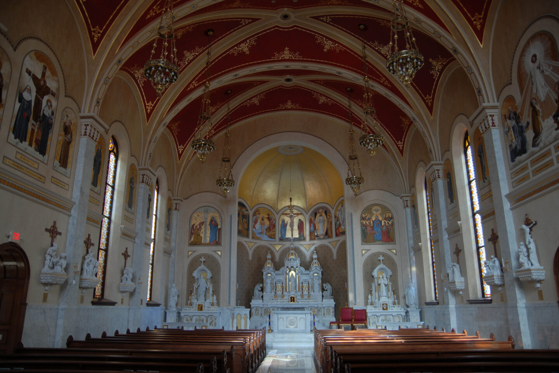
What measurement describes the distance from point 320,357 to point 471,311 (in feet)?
18.5

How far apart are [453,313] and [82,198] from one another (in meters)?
12.9

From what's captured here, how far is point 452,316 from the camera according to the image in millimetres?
14570

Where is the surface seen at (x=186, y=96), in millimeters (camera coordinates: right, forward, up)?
(-3953, 17312, 3789)

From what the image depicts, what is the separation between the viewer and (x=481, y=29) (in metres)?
11.8

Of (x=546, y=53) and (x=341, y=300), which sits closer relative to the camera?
(x=546, y=53)

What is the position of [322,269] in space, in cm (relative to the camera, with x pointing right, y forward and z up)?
(254, 2425, -492)

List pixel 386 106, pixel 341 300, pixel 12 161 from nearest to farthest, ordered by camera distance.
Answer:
pixel 12 161, pixel 386 106, pixel 341 300

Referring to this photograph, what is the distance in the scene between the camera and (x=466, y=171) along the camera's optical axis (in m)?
14.6

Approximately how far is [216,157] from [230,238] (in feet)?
14.8

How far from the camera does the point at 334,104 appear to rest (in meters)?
21.2

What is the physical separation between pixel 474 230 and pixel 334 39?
8628 millimetres

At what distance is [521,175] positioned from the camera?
34.4ft

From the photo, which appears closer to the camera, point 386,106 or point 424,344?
point 424,344

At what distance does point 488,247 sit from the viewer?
12.3 m

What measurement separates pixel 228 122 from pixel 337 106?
5.74m

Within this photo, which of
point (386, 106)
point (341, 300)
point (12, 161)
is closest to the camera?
point (12, 161)

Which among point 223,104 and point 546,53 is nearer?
point 546,53

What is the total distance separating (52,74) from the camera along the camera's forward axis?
1070 cm

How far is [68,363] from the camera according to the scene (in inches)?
249

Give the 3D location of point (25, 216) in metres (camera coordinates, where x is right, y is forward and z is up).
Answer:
(-5.95, 9.57, -0.70)

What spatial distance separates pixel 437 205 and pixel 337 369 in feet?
36.4

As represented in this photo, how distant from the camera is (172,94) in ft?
54.5
